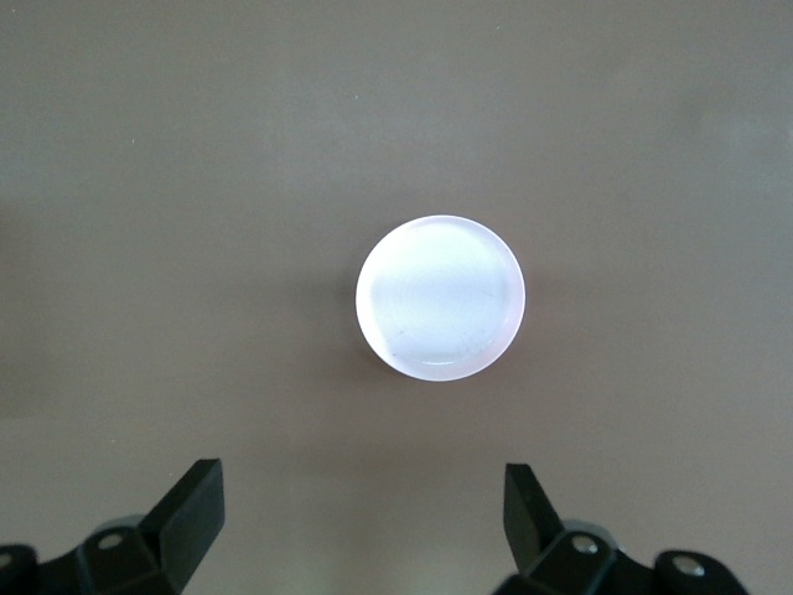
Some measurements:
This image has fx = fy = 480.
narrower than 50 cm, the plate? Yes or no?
Yes
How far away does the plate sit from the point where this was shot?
53.9 cm
